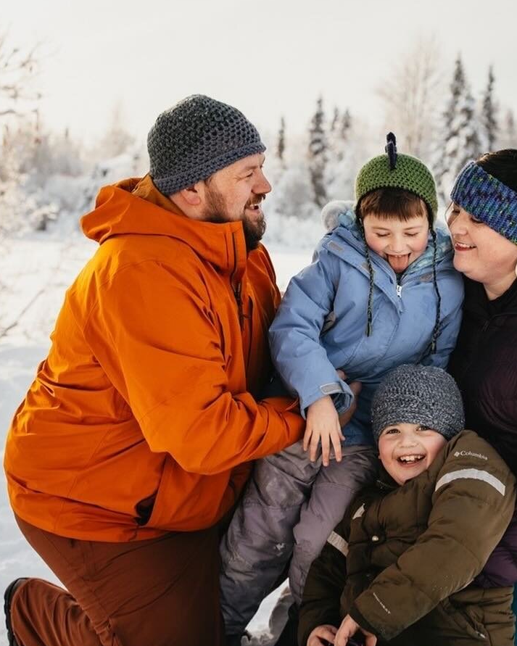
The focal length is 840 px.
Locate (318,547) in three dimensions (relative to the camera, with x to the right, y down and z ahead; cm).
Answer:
(21, 77, 288)

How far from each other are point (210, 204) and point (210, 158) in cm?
17

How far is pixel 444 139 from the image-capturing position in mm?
37739

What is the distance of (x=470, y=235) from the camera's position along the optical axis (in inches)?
113

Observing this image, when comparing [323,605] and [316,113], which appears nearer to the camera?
[323,605]

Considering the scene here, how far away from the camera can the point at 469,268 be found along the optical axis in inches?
115

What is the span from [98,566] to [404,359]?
1289 mm

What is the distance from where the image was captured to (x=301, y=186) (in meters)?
43.9

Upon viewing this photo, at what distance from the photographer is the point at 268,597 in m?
3.90

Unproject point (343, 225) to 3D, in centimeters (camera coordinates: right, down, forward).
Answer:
(32, -37, 315)

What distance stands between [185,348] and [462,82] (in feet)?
122

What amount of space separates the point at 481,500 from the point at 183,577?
114 centimetres

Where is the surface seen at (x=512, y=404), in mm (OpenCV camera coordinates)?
(852, 275, 2783)

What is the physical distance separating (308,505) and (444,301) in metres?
0.88

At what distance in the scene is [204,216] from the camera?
3.02m

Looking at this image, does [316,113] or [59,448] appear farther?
[316,113]

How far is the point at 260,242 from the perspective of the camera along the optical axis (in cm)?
340

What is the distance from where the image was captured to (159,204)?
2979 millimetres

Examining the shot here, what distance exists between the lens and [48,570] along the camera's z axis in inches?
161

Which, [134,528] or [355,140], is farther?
[355,140]

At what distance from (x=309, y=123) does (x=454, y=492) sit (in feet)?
147
